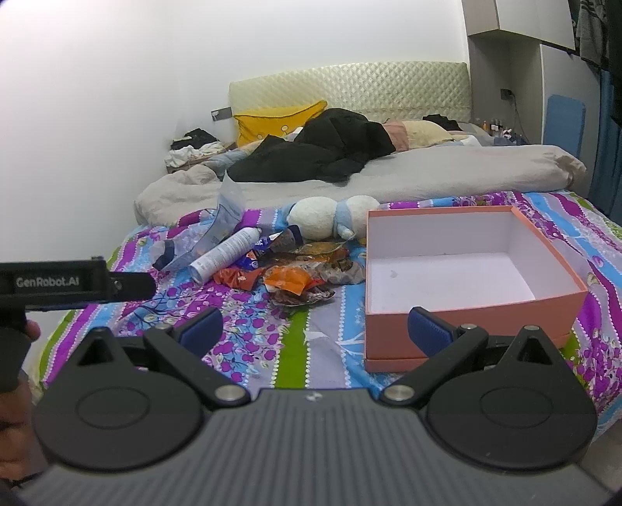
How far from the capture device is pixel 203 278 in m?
0.613

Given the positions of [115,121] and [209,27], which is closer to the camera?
[115,121]

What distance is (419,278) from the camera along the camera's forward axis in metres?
0.549

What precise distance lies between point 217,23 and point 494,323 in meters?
2.472

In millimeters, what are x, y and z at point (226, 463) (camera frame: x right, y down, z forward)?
(-14, 36, 35)

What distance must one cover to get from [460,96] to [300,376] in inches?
85.27

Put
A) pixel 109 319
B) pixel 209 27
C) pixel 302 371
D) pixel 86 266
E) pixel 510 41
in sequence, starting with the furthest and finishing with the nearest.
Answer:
pixel 209 27, pixel 510 41, pixel 109 319, pixel 302 371, pixel 86 266

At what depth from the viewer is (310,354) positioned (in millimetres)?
427

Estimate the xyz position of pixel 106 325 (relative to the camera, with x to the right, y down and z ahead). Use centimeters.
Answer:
(-47.6, 19.3, 51.0)

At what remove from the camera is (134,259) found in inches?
29.69

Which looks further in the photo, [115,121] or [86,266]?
[115,121]

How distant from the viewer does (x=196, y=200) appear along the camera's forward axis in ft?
3.153

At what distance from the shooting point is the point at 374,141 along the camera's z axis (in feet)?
3.468

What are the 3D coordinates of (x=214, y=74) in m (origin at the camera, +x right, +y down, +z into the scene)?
(-0.797, -1.302, 1.895)

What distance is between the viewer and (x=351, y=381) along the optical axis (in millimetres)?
372

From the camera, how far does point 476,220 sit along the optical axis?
1.797ft

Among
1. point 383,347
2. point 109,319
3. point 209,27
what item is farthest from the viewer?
point 209,27

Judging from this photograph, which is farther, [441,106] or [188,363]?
[441,106]

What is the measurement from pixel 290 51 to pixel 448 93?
47.06 inches

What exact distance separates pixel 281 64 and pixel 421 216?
1.852 meters

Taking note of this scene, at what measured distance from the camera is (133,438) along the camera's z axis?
0.035 meters

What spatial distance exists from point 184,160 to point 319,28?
136.3 cm

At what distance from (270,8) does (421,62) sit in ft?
3.913
